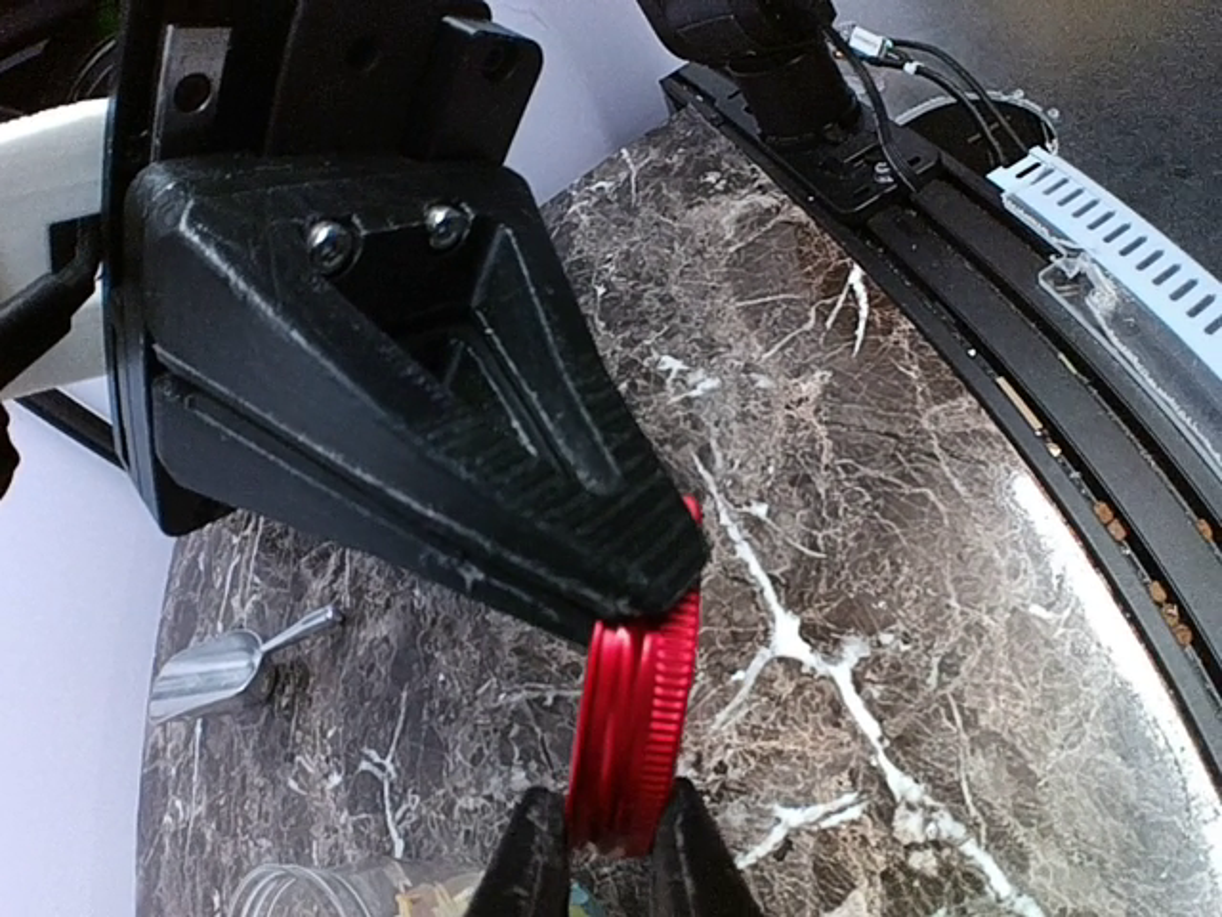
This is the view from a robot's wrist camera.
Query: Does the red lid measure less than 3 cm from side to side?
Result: yes
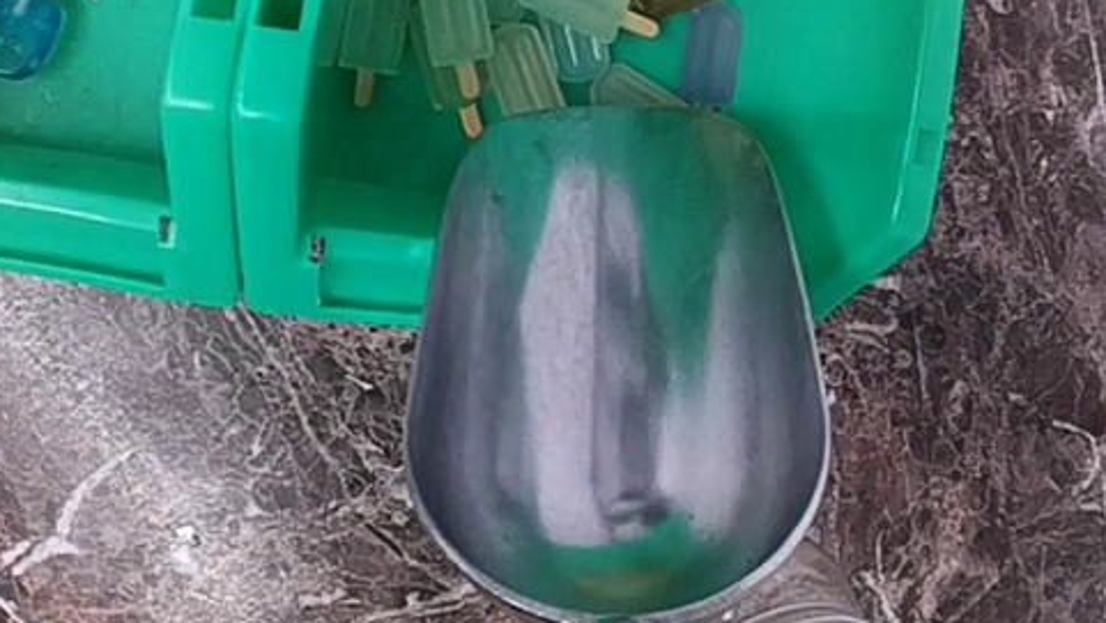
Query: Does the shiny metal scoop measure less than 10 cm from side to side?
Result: yes
